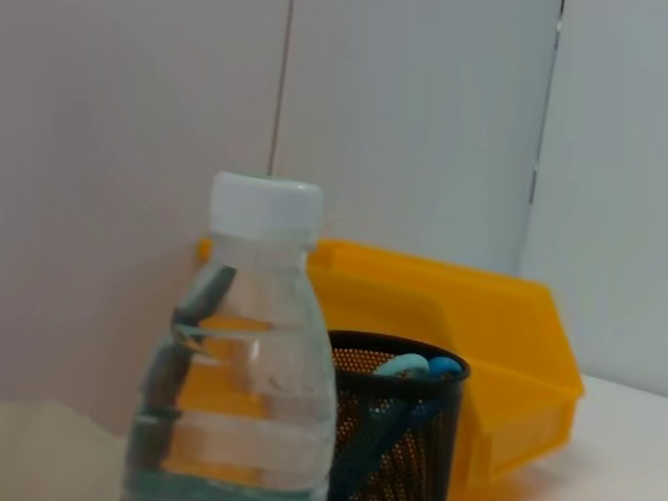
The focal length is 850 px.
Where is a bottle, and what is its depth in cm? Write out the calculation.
Pixel: (227, 406)
Endpoints: (153, 365), (335, 387)
Span in pixels = √((335 - 153)² + (387 - 365)²) = 183 px
Actual span ≈ 5.2 cm
Depth = focal length · actual span / span in pixels = 850 · 5.2 / 183 = 24.2 cm
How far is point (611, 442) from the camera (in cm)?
66.0
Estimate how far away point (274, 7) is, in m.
0.56
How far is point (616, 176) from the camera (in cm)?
87.4
